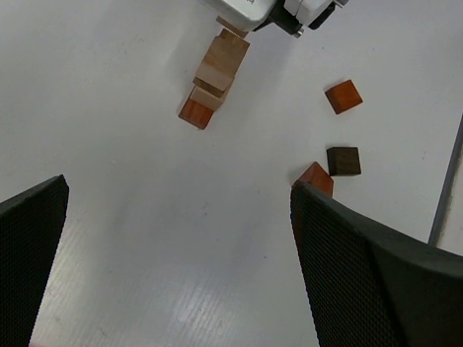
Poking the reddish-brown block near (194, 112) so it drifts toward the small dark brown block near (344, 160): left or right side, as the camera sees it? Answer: left
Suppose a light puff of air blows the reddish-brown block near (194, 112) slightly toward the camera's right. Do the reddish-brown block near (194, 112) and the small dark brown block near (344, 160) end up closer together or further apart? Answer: closer together
